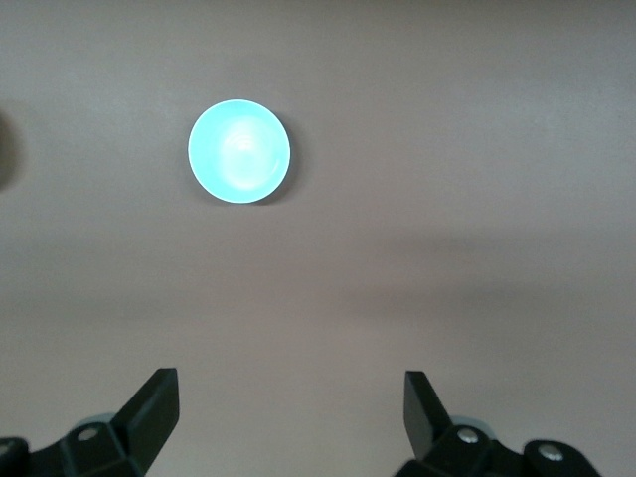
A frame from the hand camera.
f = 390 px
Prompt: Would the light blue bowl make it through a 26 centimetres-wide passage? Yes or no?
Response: yes

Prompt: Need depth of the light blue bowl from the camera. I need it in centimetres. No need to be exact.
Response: 49 centimetres from the camera.

